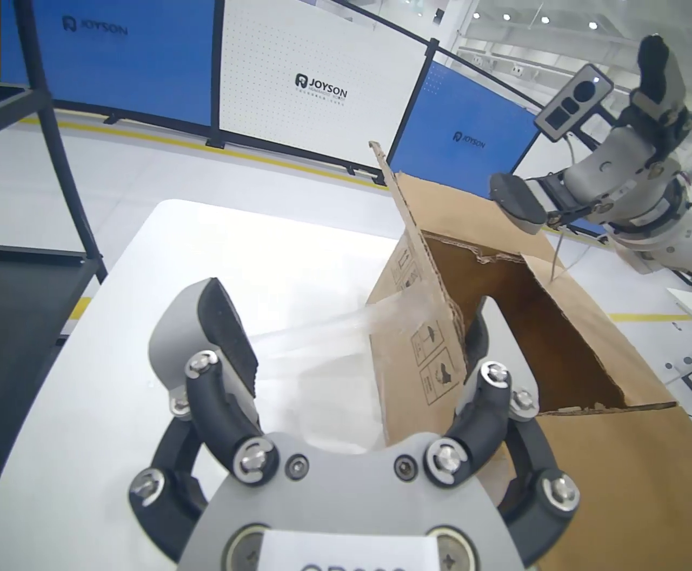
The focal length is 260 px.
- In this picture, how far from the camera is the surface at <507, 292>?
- It's about 42.9 cm away.
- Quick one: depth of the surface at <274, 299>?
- 39.6 cm.
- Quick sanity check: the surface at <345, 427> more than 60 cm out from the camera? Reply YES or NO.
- NO
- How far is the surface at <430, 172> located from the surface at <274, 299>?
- About 269.6 cm apart.
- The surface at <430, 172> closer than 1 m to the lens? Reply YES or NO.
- NO
